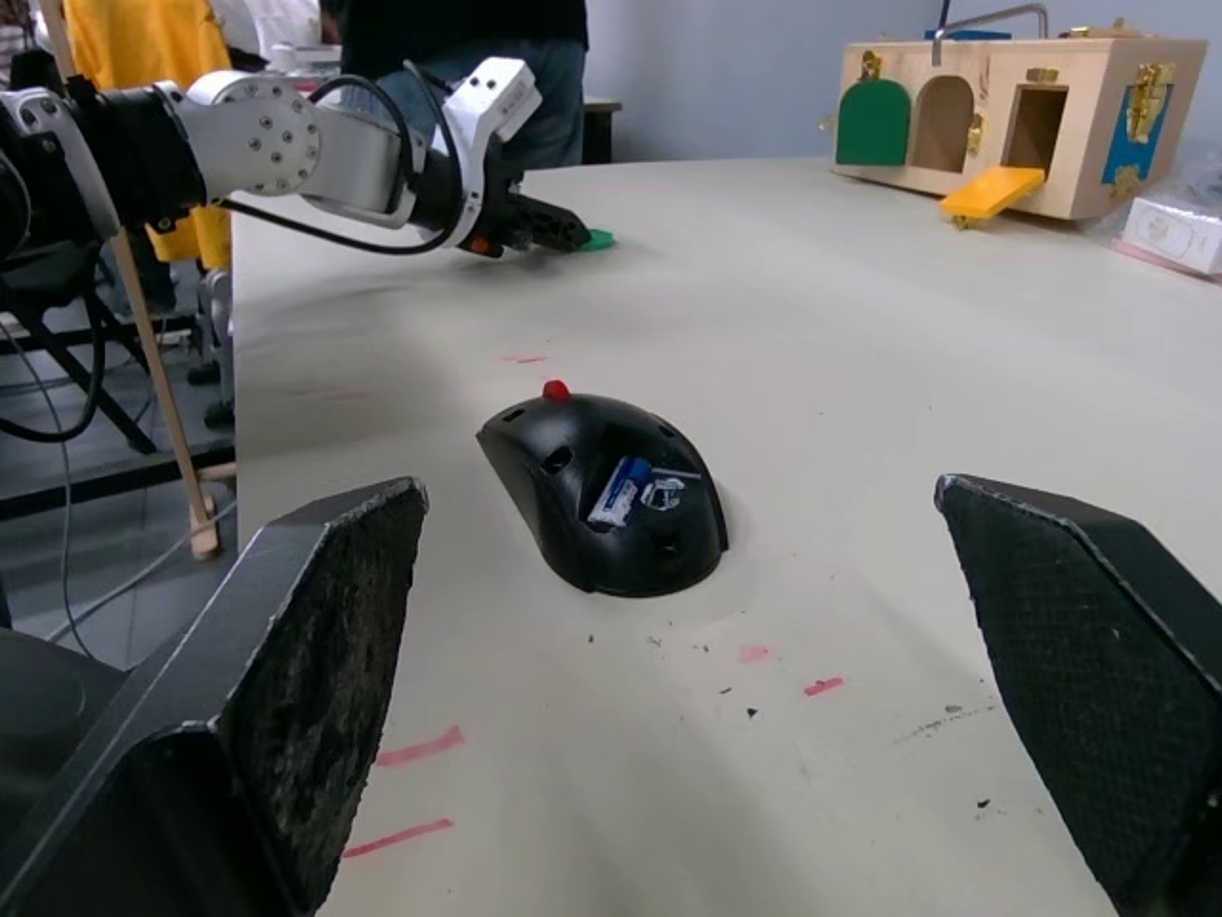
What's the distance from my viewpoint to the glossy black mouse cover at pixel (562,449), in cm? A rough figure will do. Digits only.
24
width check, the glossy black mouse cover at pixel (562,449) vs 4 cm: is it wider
yes
